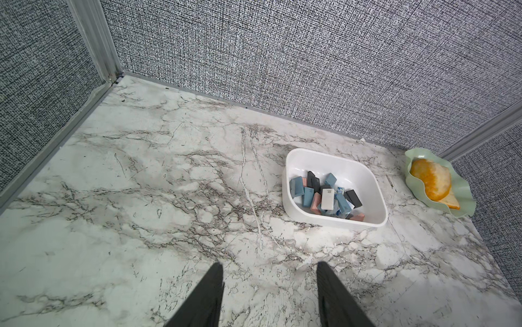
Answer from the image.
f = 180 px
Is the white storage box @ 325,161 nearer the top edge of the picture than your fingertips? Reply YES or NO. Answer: YES
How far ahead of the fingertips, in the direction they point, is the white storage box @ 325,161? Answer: Around 36.0 cm
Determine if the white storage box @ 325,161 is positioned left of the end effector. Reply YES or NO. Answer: NO
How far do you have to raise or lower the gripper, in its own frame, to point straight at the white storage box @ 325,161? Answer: Down: 11.3 cm
